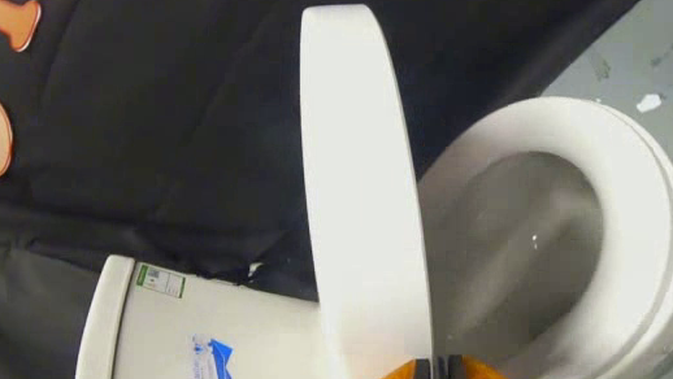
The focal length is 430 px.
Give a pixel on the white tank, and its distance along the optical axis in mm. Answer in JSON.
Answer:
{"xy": [178, 373], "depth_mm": 442}

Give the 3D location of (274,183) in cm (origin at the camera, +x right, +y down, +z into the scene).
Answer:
(-16.2, -1.7, 110.3)

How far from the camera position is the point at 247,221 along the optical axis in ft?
3.905

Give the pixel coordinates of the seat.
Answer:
[652, 230]

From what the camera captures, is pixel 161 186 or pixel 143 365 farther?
pixel 161 186

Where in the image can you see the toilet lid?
(363,191)

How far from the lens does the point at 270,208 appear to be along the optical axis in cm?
116.5

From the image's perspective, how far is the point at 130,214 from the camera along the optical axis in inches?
44.04

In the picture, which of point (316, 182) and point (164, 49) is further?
point (164, 49)

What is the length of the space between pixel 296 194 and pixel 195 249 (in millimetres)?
407

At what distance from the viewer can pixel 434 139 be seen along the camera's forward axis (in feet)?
3.444

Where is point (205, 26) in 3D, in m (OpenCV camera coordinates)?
(-0.282, -0.371, 0.783)

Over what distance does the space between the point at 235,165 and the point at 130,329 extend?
2.073 feet

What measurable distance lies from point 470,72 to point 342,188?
2.897 ft

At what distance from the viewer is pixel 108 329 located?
45.1 cm

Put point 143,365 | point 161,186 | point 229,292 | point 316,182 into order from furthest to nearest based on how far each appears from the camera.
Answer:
point 161,186 > point 229,292 > point 143,365 > point 316,182

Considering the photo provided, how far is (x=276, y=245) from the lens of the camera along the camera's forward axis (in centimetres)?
126.7

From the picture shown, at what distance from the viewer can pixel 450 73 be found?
912 millimetres

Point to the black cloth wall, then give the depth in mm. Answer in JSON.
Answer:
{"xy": [217, 35], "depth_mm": 802}

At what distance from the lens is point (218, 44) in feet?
2.677

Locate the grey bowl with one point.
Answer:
(522, 230)

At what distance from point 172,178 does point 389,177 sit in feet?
3.296
